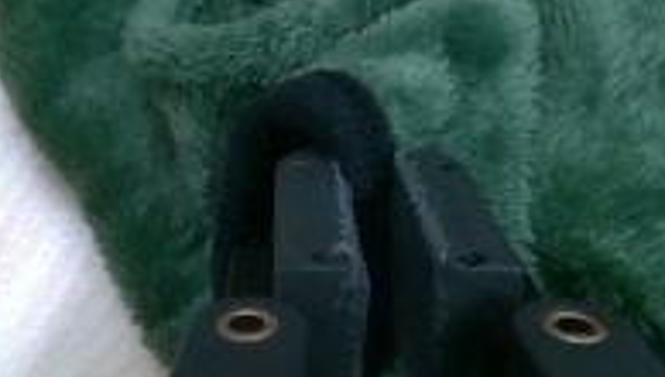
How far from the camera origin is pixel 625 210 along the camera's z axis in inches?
5.01

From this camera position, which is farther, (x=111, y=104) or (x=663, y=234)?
(x=111, y=104)

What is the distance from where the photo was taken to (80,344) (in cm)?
14.9

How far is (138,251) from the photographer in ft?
0.484

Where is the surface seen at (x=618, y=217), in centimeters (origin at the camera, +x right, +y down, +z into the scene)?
(4.7, 0.5, 12.6)

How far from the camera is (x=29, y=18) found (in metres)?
0.163

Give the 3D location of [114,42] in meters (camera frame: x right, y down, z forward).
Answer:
(-0.049, -0.033, 0.165)

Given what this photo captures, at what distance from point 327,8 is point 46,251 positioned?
0.078m

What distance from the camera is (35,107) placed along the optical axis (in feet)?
0.526

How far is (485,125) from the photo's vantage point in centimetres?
12.7

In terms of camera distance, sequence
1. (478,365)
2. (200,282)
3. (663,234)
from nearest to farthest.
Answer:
(478,365)
(663,234)
(200,282)

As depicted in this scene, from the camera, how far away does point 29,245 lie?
0.155 meters

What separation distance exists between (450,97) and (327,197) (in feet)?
0.143

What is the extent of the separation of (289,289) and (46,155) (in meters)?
0.103

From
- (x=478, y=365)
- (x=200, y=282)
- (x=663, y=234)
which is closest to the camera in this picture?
(x=478, y=365)

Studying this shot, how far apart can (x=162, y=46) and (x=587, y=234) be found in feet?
0.286

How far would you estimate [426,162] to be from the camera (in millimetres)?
106

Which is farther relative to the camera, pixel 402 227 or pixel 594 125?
pixel 594 125

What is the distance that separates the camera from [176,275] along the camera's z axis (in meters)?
0.143

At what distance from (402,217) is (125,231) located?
0.074 meters

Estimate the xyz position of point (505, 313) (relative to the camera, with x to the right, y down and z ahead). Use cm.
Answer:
(1.8, 1.3, 7.9)

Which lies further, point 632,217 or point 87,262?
point 87,262
